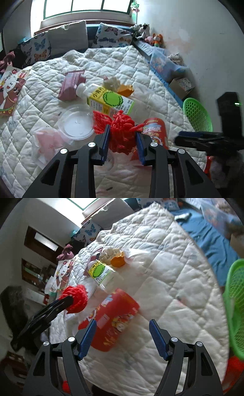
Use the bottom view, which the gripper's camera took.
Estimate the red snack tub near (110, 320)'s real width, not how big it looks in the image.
2.3 in
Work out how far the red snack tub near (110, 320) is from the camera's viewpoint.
5.5 in
